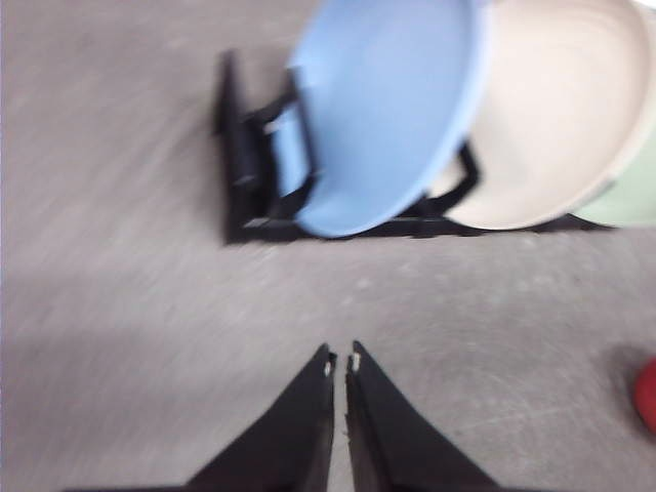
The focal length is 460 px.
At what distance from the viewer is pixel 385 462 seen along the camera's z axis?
7.4cm

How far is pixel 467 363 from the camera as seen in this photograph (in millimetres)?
362

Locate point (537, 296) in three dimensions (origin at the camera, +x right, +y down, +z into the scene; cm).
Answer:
(17.6, 4.6, 41.9)

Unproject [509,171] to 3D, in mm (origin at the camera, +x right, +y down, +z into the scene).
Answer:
(141, -62, 392)

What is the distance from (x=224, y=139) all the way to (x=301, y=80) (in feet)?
0.266

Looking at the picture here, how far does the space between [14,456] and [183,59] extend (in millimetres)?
347

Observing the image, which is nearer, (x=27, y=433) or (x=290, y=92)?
(x=27, y=433)

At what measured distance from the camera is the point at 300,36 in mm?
508

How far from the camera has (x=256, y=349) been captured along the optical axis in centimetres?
32.3

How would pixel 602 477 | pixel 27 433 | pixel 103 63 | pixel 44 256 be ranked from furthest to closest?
pixel 103 63
pixel 602 477
pixel 44 256
pixel 27 433

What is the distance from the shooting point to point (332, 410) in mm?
105

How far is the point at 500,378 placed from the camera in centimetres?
36.5

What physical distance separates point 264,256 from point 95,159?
0.491ft

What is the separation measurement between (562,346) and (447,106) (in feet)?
0.810

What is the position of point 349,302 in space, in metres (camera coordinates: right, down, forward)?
(0.006, 0.045, 0.361)

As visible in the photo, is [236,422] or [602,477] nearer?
[236,422]

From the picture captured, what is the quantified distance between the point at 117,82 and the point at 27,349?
238 millimetres

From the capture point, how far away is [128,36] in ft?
1.428

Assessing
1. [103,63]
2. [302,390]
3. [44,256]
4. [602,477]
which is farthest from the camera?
[103,63]

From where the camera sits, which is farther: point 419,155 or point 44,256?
point 44,256

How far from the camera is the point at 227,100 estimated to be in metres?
0.348

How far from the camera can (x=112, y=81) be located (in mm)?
403

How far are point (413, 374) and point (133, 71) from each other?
35.2 cm
